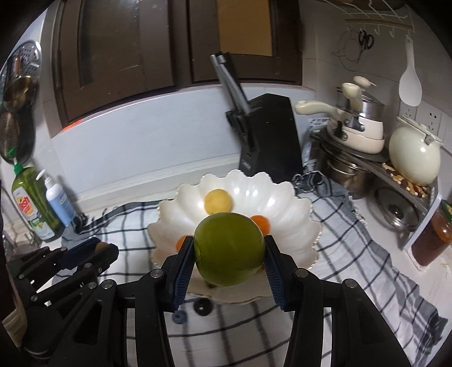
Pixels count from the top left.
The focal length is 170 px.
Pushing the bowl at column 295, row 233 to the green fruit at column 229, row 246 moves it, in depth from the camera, closer
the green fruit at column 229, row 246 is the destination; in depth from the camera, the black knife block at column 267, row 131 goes closer
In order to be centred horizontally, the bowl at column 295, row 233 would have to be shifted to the left.
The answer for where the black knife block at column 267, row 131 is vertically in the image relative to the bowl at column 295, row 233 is up.
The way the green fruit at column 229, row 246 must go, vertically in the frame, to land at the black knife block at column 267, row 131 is up.
